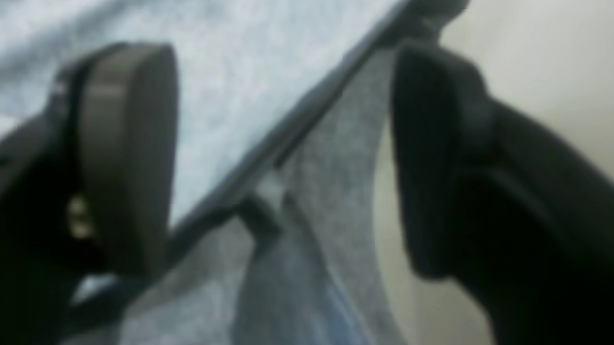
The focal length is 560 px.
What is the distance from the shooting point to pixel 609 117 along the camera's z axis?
0.197 m

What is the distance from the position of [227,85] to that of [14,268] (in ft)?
0.256

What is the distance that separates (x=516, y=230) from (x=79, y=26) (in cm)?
13.4

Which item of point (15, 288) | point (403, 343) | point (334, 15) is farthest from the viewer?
point (403, 343)

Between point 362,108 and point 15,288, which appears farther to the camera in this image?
point 362,108

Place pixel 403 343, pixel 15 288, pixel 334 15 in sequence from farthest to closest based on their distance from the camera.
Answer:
pixel 403 343, pixel 334 15, pixel 15 288

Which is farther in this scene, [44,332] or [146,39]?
[146,39]

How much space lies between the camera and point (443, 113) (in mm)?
87

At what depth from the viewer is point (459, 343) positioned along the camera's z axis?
0.649 ft

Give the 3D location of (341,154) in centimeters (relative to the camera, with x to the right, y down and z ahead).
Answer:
(1.1, -0.6, 18.1)

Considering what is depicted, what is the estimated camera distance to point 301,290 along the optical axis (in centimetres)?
15.6

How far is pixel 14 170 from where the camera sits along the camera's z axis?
0.074 metres

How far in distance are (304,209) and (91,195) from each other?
85mm

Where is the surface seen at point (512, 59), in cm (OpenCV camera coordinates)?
(7.0, -3.9, 19.2)

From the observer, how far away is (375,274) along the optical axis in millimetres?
187

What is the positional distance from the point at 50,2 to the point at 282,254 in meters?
0.100

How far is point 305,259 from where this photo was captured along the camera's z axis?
157 millimetres

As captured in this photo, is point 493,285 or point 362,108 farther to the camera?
point 362,108

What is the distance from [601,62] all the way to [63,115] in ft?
0.599

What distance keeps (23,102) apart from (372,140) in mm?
109

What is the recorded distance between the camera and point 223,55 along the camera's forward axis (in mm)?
148

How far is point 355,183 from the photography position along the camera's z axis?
18.4 cm

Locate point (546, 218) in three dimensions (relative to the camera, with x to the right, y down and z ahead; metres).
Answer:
(0.029, 0.005, 0.070)
